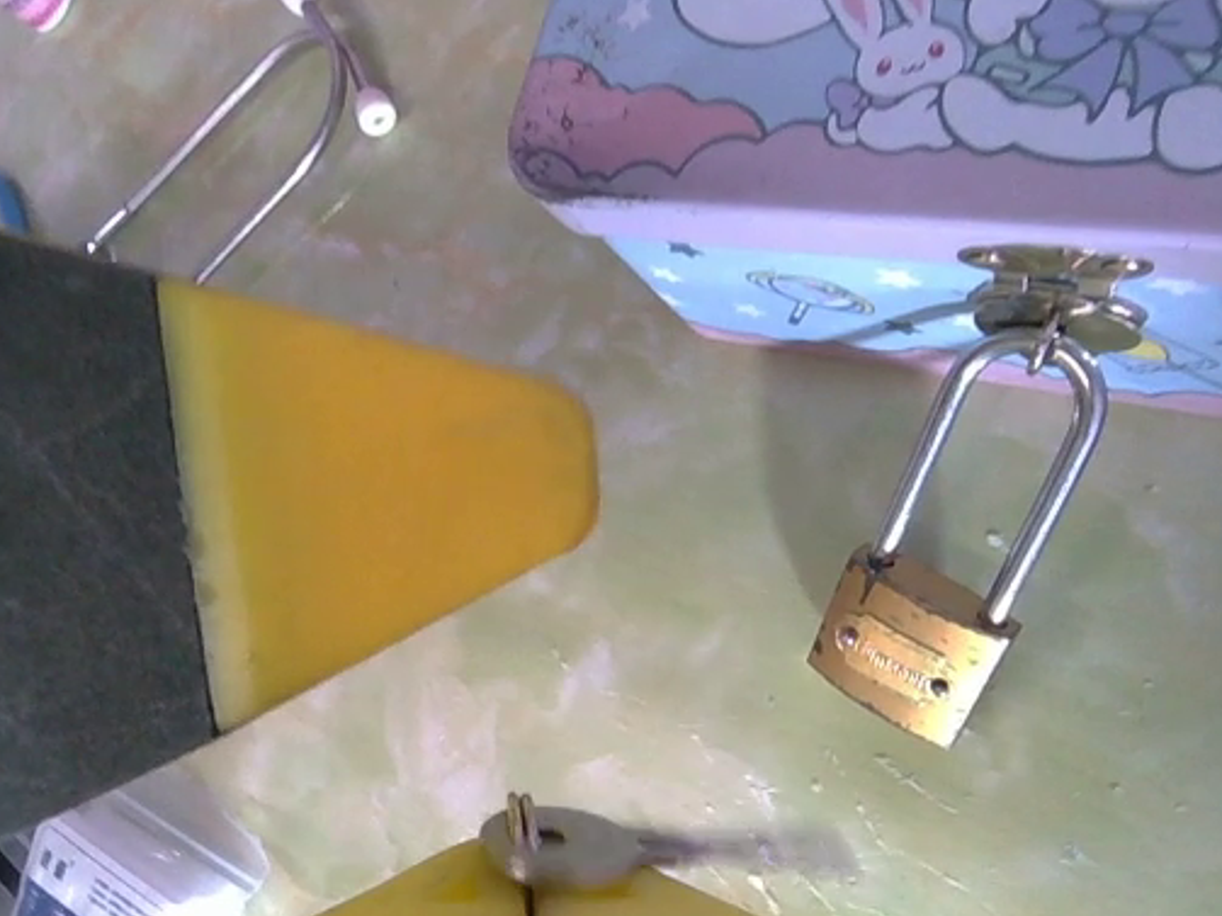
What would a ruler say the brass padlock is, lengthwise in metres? 0.072
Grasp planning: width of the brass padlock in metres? 0.024
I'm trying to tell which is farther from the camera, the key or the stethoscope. stethoscope
